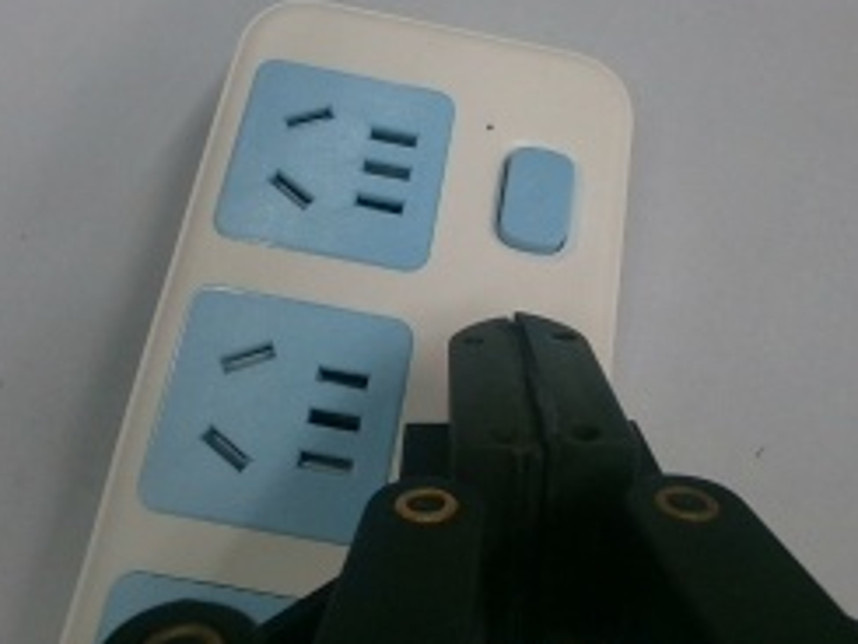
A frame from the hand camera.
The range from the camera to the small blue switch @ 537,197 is 128 millimeters.
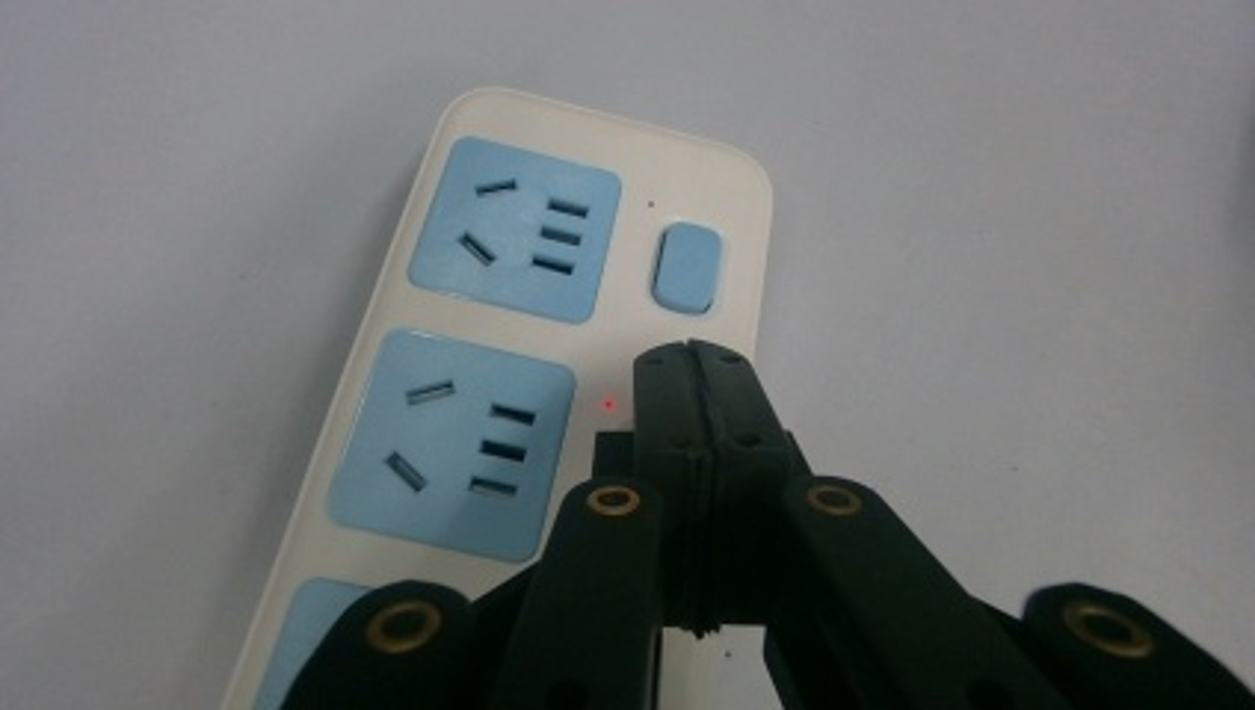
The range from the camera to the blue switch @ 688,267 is 126 millimeters.
